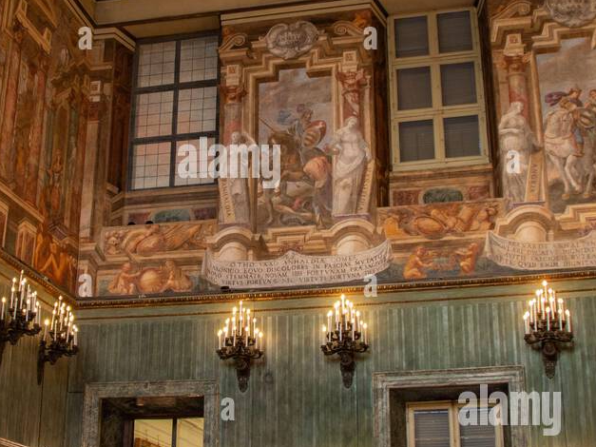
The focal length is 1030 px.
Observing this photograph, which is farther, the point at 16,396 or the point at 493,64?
the point at 493,64

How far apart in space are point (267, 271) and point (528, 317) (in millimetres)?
3373

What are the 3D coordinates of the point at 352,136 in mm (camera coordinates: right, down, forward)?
(738, -1194, 14260)

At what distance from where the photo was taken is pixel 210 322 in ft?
44.9

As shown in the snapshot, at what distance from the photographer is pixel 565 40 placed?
47.4 feet

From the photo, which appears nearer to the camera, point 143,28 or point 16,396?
point 16,396

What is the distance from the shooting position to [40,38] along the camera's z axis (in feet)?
45.4

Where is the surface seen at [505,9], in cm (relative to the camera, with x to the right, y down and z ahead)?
(290, -301, 1471)

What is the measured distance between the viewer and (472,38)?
1524cm

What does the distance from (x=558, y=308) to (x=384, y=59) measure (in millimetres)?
4734

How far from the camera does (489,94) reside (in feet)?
48.3

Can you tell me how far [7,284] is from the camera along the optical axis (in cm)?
1230

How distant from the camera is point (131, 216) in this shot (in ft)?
49.1

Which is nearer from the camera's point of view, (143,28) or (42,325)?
(42,325)

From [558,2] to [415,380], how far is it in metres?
5.70

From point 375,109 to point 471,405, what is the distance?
14.1 feet

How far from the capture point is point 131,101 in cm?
1583

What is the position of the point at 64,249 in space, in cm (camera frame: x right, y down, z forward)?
(-317, 36, 1387)

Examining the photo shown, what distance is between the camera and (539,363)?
1273 centimetres

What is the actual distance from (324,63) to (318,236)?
8.65ft

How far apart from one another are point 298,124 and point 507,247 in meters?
3.44
